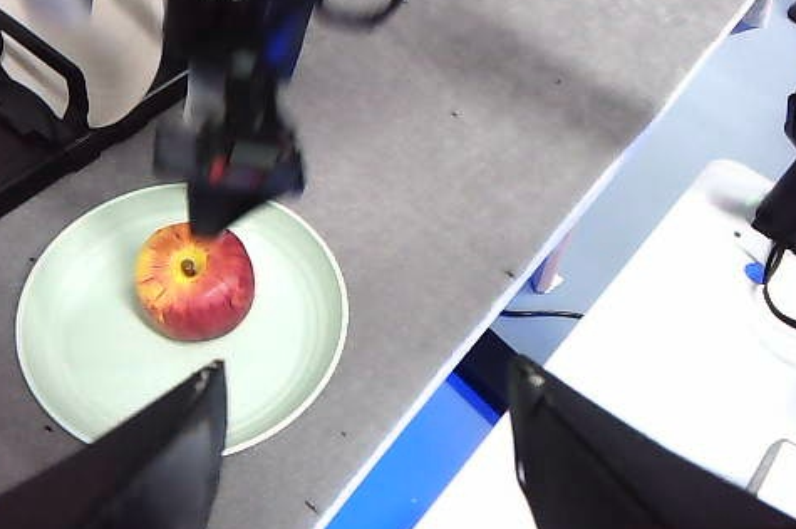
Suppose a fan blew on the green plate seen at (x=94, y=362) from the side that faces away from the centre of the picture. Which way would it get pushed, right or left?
Right

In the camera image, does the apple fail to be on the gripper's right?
Yes

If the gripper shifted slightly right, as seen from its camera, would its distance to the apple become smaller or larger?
Larger

